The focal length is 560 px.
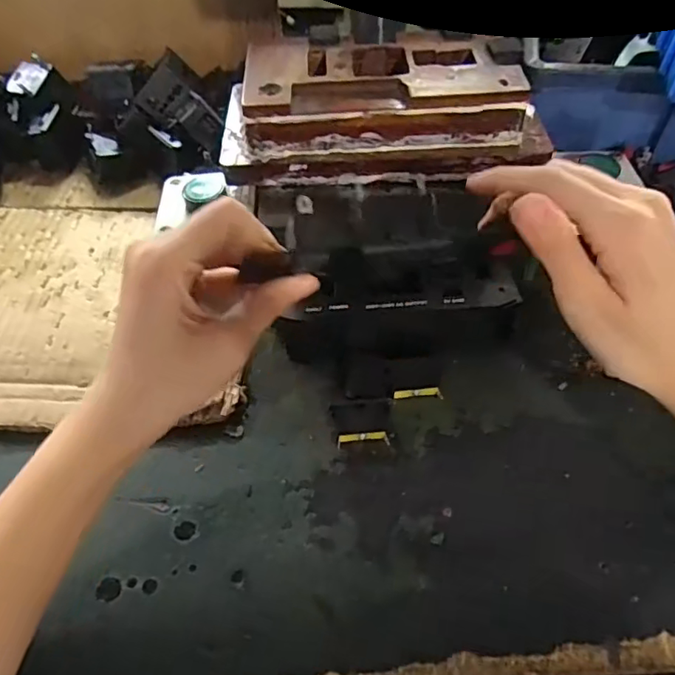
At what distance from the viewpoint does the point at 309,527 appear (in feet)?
0.99

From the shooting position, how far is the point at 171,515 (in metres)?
0.31

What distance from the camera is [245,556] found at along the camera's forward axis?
292 mm

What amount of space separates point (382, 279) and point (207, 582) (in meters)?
0.20

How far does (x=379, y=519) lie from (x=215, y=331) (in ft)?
0.46

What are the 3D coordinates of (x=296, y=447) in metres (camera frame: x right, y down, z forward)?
(-0.024, 0.065, 0.333)

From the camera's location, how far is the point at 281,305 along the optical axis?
0.845ft

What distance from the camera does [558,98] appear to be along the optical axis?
0.41 m

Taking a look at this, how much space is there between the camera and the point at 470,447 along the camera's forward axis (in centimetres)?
32.8

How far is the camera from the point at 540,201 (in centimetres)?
22.0

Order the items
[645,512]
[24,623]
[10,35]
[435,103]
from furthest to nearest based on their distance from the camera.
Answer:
[10,35]
[435,103]
[645,512]
[24,623]

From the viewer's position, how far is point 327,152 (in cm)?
36.3

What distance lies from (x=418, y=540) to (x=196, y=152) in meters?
0.33

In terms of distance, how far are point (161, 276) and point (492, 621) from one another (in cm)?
22.3

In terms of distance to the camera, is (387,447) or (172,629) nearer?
(172,629)

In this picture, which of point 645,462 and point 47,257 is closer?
point 645,462

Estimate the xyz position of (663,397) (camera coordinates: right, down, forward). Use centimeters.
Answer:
(14.1, 2.6, 24.2)

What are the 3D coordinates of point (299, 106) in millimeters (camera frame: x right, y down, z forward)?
(-24, -143, 345)

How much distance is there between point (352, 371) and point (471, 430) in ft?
0.26

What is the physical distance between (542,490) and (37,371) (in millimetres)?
317

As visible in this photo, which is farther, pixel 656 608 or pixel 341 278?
pixel 341 278

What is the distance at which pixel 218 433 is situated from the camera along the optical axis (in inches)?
13.23

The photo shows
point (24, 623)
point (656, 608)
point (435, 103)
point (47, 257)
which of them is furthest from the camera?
point (47, 257)
